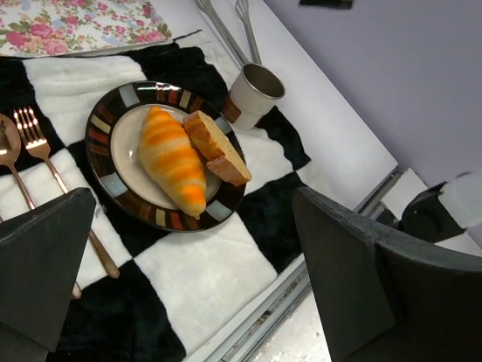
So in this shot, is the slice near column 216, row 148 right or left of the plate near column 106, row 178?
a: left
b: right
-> b: right
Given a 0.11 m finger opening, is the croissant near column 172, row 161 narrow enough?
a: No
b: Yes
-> b: Yes
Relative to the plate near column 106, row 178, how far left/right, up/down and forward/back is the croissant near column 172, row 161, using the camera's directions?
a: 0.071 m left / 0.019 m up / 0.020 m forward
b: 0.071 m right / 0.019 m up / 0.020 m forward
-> b: 0.071 m right / 0.019 m up / 0.020 m forward
